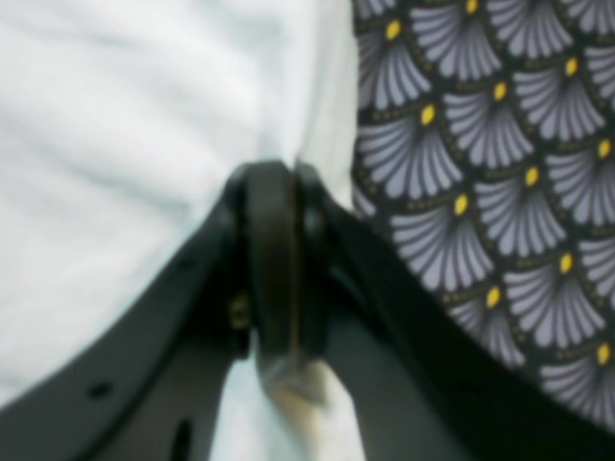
Give the depth of the T-shirt seen at (1, 138) relative to the camera. [metres] Answer: 0.116 m or so.
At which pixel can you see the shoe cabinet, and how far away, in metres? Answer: This photo doesn't show any shoe cabinet.
